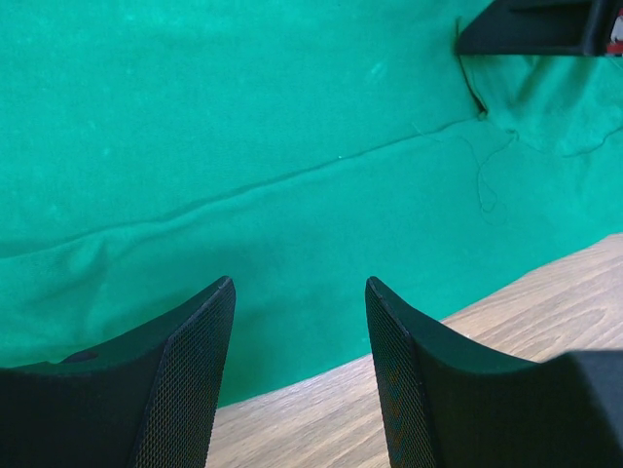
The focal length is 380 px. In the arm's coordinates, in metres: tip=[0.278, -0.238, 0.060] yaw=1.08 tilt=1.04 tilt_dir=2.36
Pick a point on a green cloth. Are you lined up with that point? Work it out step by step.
Green cloth: at (299, 148)
Where the gripper would land if lowered vertically: (261, 284)
Gap right in the image ≈ 0.020 m
Gap up in the image ≈ 0.072 m
Image right, in the arm's axes = (cos(yaw), sin(yaw)) = (cos(1.08), sin(1.08)) = (0.471, 0.882)
Image up, in the arm's axes = (-sin(yaw), cos(yaw)) = (-0.882, 0.471)
Move = gap right · image right + gap up · image up = 0.020 · (0.471, 0.882) + 0.072 · (-0.882, 0.471) = (-0.054, 0.052) m
Goal = tip + move = (0.278, -0.238) + (-0.054, 0.052) = (0.224, -0.186) m
Distance to move = √((-0.054)² + 0.052²) = 0.075 m
Lined up (within 0.02 m)? 0.075 ≥ 0.02, so no
